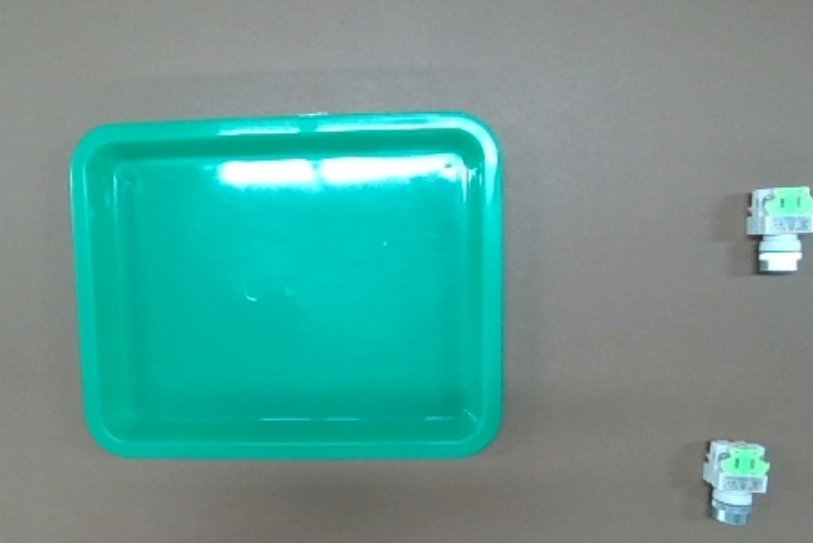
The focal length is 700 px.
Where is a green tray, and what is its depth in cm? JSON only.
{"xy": [291, 276], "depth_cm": 56.3}
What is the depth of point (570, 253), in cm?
54.8
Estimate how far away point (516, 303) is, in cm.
55.5
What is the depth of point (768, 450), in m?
0.556
